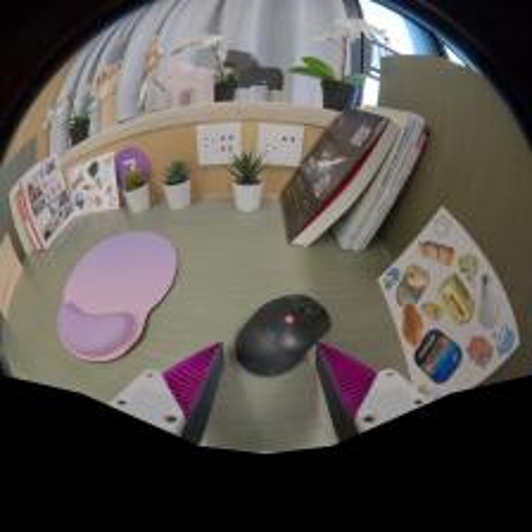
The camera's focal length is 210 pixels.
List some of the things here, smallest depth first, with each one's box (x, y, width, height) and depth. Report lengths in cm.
- black computer mouse: [235, 294, 95, 81]; 17.9 cm
- purple mouse pad: [57, 233, 121, 128]; 23.0 cm
- black hardcover book: [280, 109, 110, 131]; 25.3 cm
- white power outlet: [197, 124, 45, 42]; 35.1 cm
- small potted succulent: [228, 152, 38, 59]; 35.5 cm
- small potted succulent: [164, 162, 26, 47]; 35.8 cm
- small potted succulent: [124, 169, 26, 45]; 36.1 cm
- white power outlet: [256, 124, 48, 42]; 36.3 cm

